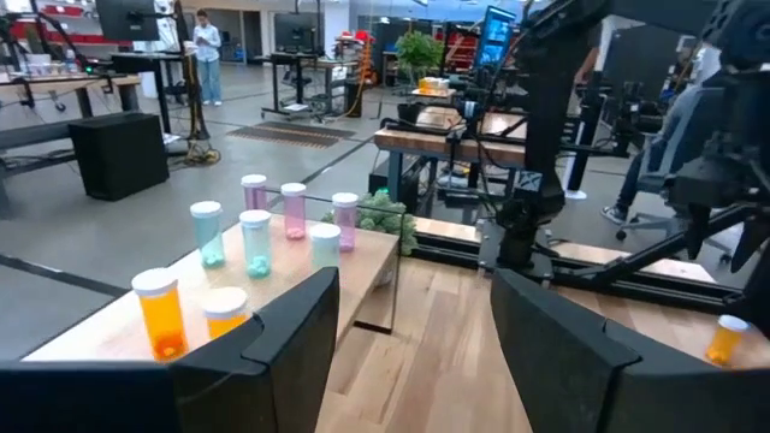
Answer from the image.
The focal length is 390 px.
(1) Which is the closer of the yellow medicine bottle located at (225, 310) and the cap located at (205, 209) to the gripper's fingertips?
Solution: yellow medicine bottle
(2) In the image, should the orange medicine bottle located at (153, 284) move up or down to reach the cap located at (205, 209)?
Solution: up
(3) Which is true of the cap located at (205, 209) compared with the orange medicine bottle located at (153, 284): it is farther from the camera, or it is closer to the camera?
Solution: farther
